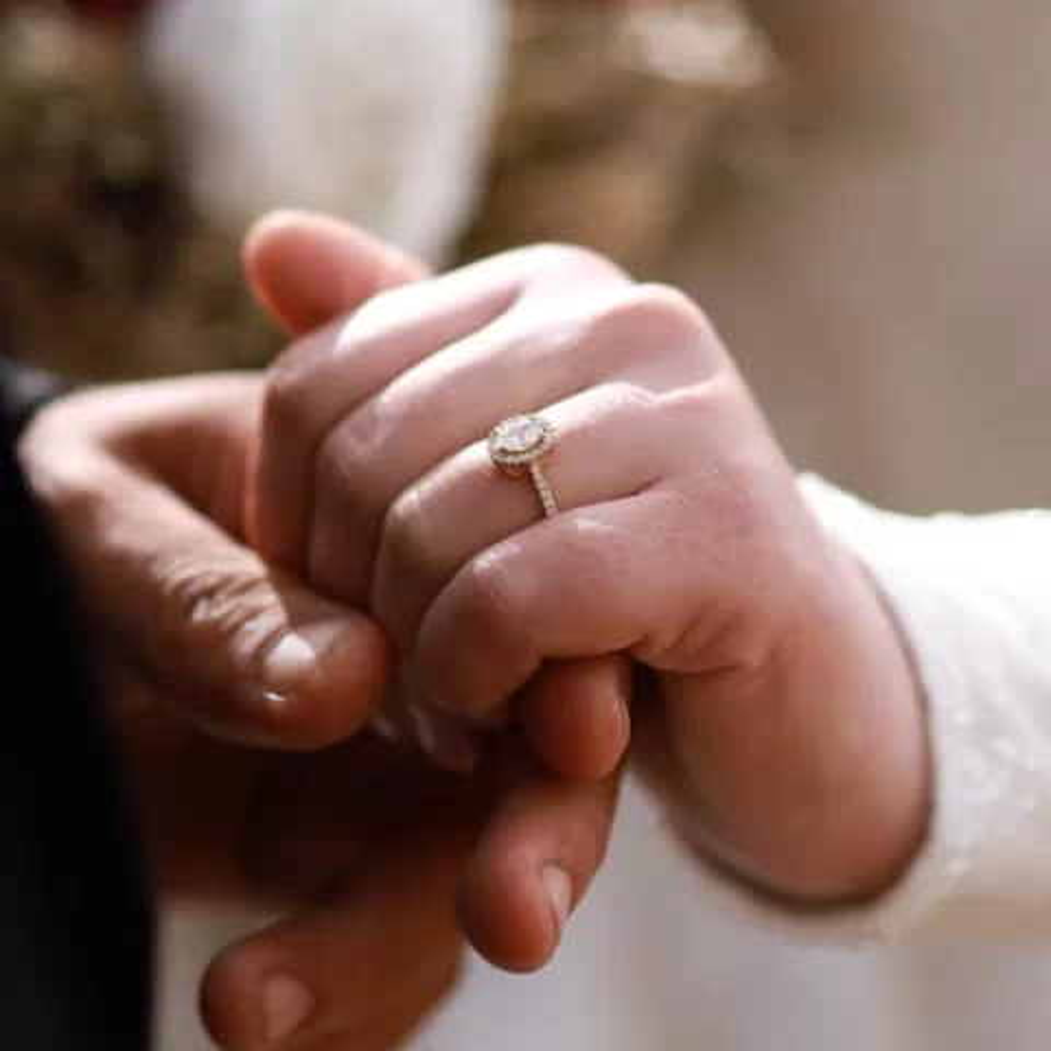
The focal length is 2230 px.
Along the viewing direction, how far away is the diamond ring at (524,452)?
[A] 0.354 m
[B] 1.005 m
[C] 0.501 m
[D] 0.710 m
A
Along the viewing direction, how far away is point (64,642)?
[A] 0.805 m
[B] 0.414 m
B
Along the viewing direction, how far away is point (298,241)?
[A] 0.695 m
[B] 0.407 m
B
